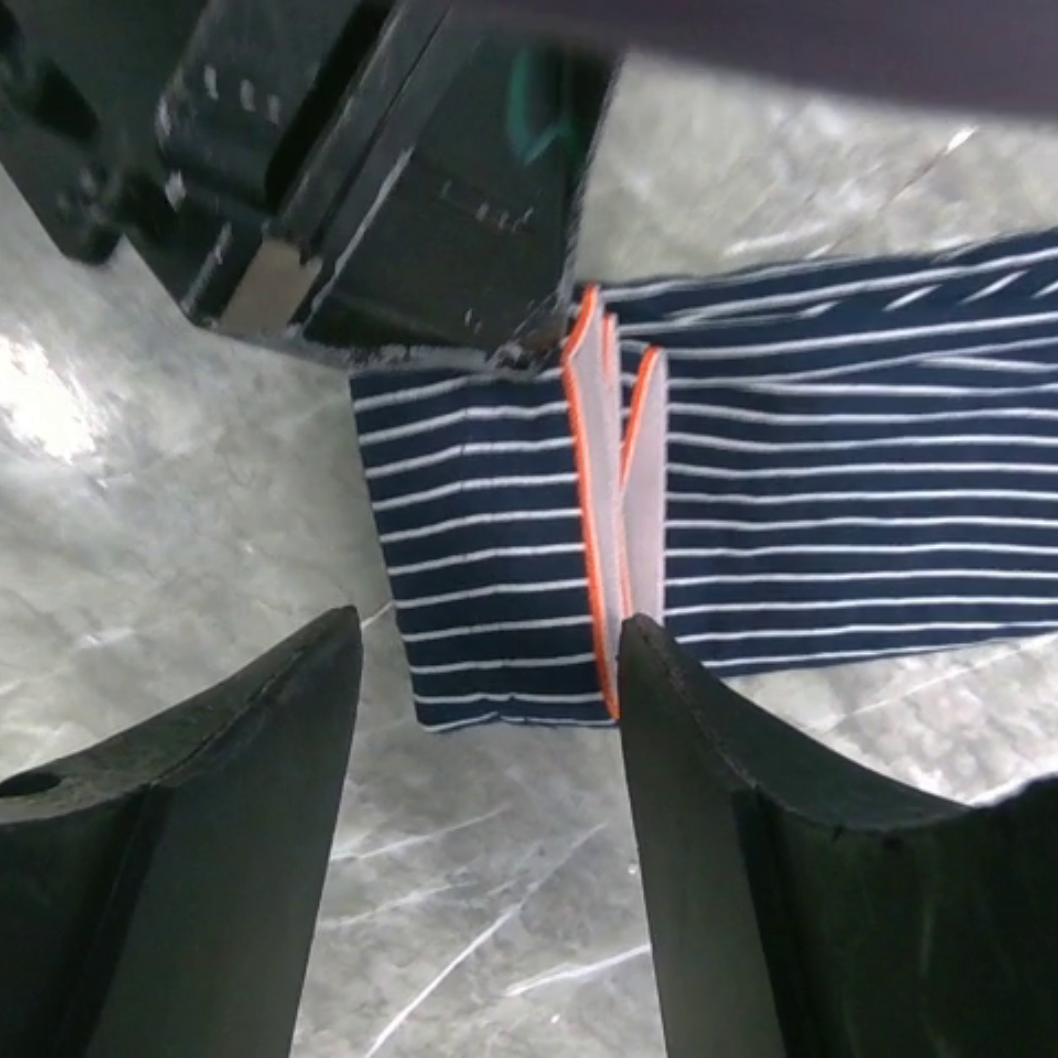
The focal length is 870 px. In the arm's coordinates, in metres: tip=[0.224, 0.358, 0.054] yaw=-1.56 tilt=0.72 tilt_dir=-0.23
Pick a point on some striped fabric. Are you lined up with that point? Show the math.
Striped fabric: pixel (931, 452)
Going straight down, the gripper lands at: (467, 603)
Gap right in the picture ~ 0.108 m
Gap up in the picture ~ 0.026 m
Picture right, in the arm's axes = (cos(yaw), sin(yaw)) = (cos(-1.56), sin(-1.56)) = (0.011, -1.000)
Picture up, in the arm's axes = (-sin(yaw), cos(yaw)) = (1.000, 0.011)
Move = gap right * picture right + gap up * picture up = 0.108 * (0.011, -1.000) + 0.026 * (1.000, 0.011) = (0.027, -0.108) m
New position = tip + move = (0.224, 0.358) + (0.027, -0.108) = (0.251, 0.250) m
Length of the move = sqrt(0.027**2 + (-0.108)**2) = 0.111 m
Lined up (within 0.02 m)? 0.111 >= 0.02, so no
